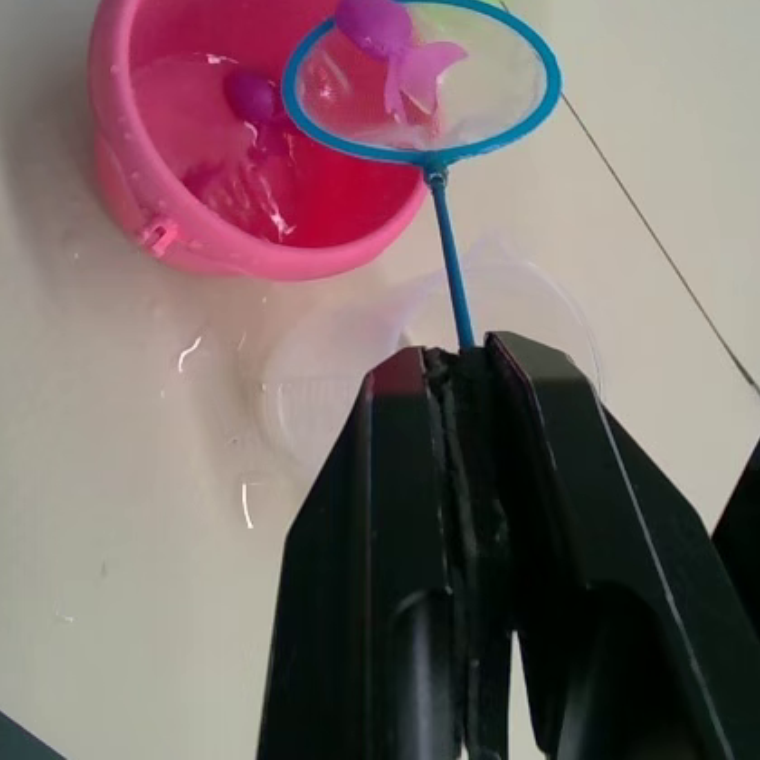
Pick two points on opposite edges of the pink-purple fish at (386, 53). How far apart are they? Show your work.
Actual size: about 3.5 cm
Endpoints: (335, 16), (437, 89)
Size in pixels = sqrt((437 - 335)^2 + (89 - 16)^2) = 125 px
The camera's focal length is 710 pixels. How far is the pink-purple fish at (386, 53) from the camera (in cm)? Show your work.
Depth = focal length * actual size / size in pixels = 710 * 3.5 / 125 = 19.9 cm
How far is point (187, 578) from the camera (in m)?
0.264
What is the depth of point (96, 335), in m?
0.255
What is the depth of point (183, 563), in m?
0.263
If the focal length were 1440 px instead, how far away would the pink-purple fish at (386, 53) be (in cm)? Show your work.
Depth = focal length * actual size / size in pixels = 1440 * 3.5 / 125 = 40.3 cm
